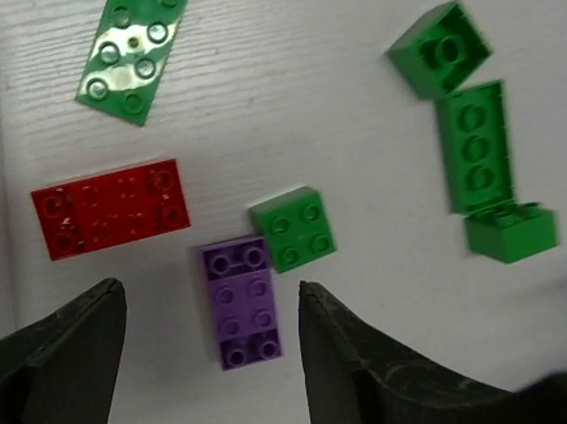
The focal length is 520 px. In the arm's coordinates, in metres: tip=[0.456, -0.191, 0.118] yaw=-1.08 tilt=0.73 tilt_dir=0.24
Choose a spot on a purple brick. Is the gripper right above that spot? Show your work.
Purple brick: pixel (242, 255)
Where the gripper would land: (172, 232)
Offset right in the image: about 0.030 m
Offset up in the image: about -0.009 m
Image right, in the arm's axes = (cos(yaw), sin(yaw)) = (cos(-1.08), sin(-1.08)) = (0.471, -0.882)
Image up, in the arm's axes = (-sin(yaw), cos(yaw)) = (0.882, 0.471)
Move = offset right * image right + offset up * image up = 0.030 * (0.471, -0.882) + (-0.009) * (0.882, 0.471) = (0.006, -0.031) m
New position = tip + move = (0.456, -0.191) + (0.006, -0.031) = (0.462, -0.222) m
Length of the move = sqrt(0.006^2 + (-0.031)^2) = 0.032 m
Lined up (within 0.02 m)? 0.032 >= 0.02, so no
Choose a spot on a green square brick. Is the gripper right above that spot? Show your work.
Green square brick: pixel (443, 47)
Where the gripper would land: (172, 232)
Offset right in the image: about 0.127 m
Offset up in the image: about 0.086 m
Image right, in the arm's axes = (cos(yaw), sin(yaw)) = (cos(-1.08), sin(-1.08)) = (0.471, -0.882)
Image up, in the arm's axes = (-sin(yaw), cos(yaw)) = (0.882, 0.471)
Move = offset right * image right + offset up * image up = 0.127 * (0.471, -0.882) + 0.086 * (0.882, 0.471) = (0.136, -0.072) m
New position = tip + move = (0.456, -0.191) + (0.136, -0.072) = (0.592, -0.263) m
Length of the move = sqrt(0.136^2 + (-0.072)^2) = 0.154 m
Lined up (within 0.02 m)? 0.154 >= 0.02, so no
